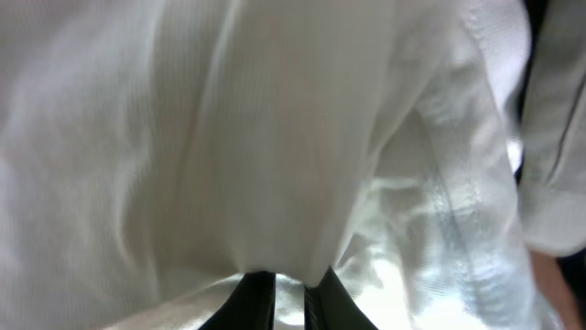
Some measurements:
Own-frame vertical TCP shift toward the grey-beige garment at pixel (226,127) ... up
offset from gripper axis to the grey garment at pixel (552,188) (millimetres; positive means left and down) ... -76, -29
required lateral move for the grey-beige garment at pixel (226,127) ... left
